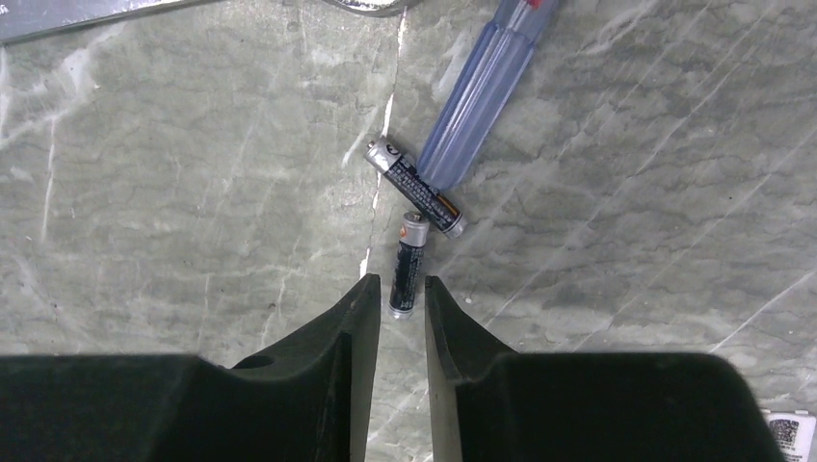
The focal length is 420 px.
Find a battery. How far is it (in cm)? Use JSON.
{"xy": [383, 156], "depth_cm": 13.9}
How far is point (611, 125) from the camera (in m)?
0.13
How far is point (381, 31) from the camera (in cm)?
13.0
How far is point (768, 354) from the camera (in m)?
0.16
